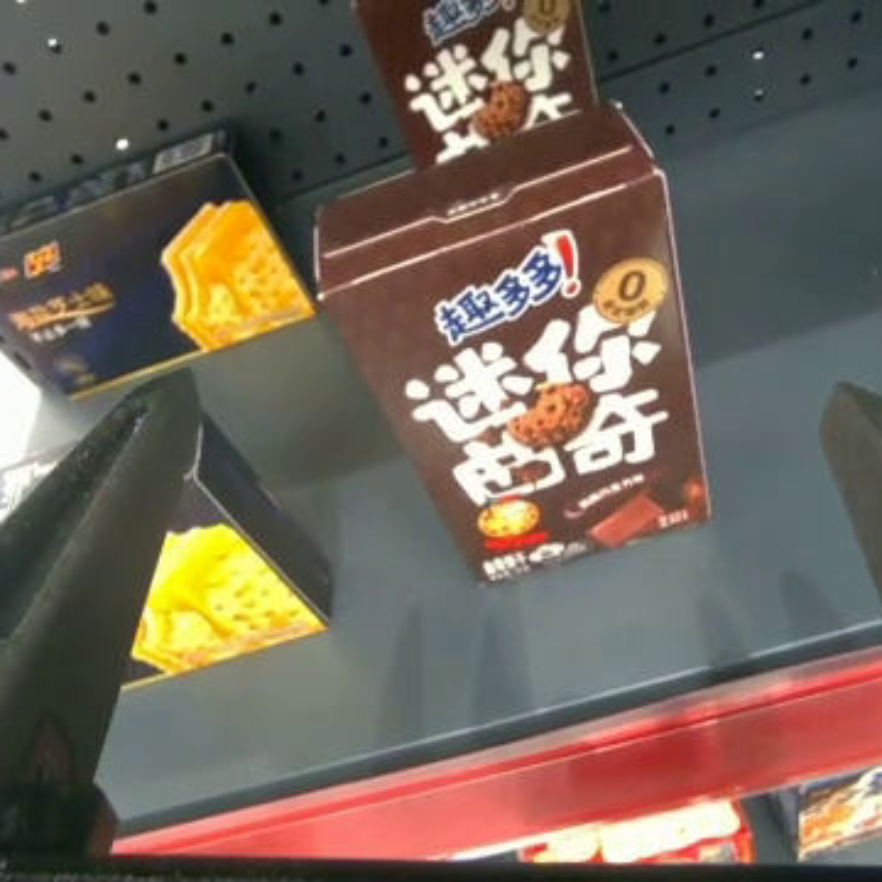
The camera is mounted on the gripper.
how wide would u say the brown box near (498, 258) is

3.4 in

